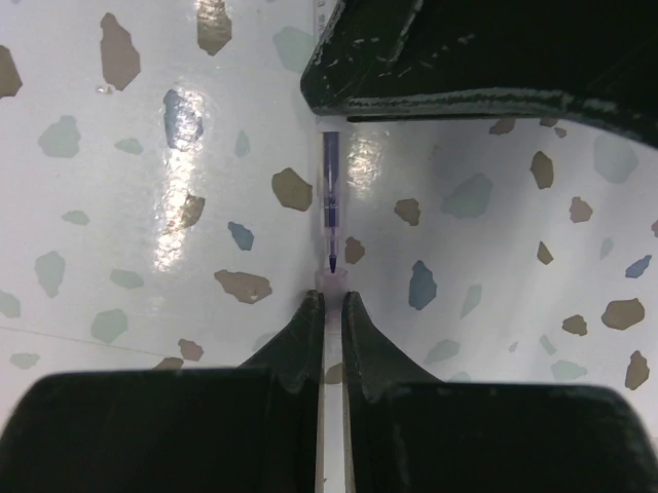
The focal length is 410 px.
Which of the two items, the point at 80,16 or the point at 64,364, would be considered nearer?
the point at 80,16

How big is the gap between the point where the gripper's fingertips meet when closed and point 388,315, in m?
0.024

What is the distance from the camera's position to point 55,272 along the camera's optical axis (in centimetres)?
14.2

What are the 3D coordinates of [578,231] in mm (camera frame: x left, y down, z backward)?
(-93, -8, -155)

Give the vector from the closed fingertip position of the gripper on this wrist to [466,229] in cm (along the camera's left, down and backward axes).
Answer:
(-5.0, -2.7, -0.1)

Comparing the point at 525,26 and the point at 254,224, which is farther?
the point at 254,224

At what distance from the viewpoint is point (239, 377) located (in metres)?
0.035

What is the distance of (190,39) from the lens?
125mm

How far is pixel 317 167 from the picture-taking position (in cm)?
13.9

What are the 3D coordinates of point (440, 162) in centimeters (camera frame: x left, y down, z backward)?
(-3.7, -3.2, -14.3)

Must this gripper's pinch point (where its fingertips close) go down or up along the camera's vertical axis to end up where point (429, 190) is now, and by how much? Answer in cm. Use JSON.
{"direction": "up", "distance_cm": 4.0}

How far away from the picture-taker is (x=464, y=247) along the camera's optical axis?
0.501 ft

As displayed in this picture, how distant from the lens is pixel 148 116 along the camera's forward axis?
13.0cm

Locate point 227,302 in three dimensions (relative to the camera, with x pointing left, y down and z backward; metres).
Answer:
(0.041, 0.019, -0.151)

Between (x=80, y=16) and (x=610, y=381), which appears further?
(x=610, y=381)

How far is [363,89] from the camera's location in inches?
3.98

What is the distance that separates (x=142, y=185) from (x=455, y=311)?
0.124m

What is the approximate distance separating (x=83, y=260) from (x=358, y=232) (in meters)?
0.098

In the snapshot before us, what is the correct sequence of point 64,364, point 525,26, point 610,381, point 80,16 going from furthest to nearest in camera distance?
point 610,381, point 64,364, point 80,16, point 525,26

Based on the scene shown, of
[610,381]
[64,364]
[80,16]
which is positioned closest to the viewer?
[80,16]

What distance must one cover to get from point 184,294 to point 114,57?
8.1cm

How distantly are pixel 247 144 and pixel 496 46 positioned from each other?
0.286 ft

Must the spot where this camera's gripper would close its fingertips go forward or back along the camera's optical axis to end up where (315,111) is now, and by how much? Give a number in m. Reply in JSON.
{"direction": "back", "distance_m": 0.030}

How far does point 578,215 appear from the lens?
153mm

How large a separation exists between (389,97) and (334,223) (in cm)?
5.9

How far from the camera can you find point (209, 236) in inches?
5.63

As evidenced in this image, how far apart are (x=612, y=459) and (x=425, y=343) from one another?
136mm
